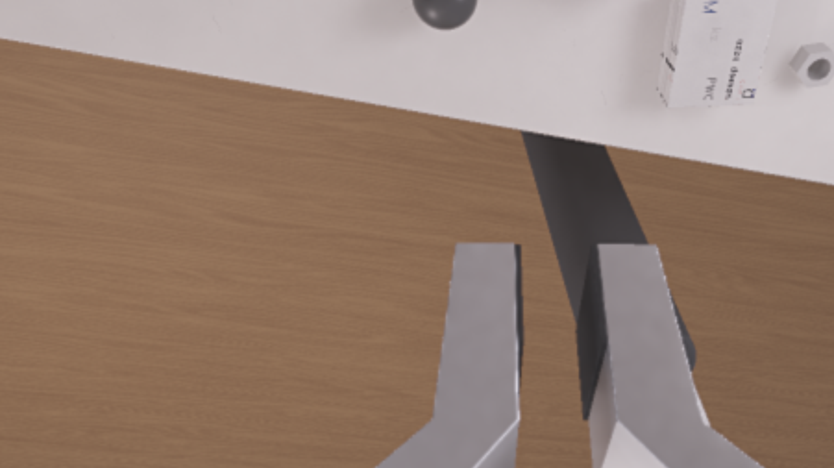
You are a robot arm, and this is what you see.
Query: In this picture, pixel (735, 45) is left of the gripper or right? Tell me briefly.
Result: To grasp pixel (735, 45), the jaws have to slide right.
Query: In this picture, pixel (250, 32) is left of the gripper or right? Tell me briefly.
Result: To grasp pixel (250, 32), the jaws have to slide left.
